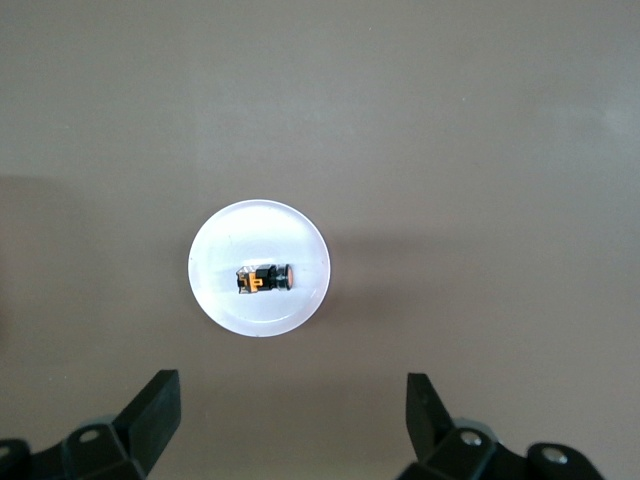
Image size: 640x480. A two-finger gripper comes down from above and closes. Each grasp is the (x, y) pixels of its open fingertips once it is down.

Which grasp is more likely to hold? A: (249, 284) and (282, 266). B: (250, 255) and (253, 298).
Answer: B

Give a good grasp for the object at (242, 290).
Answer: [[263, 257], [267, 294]]

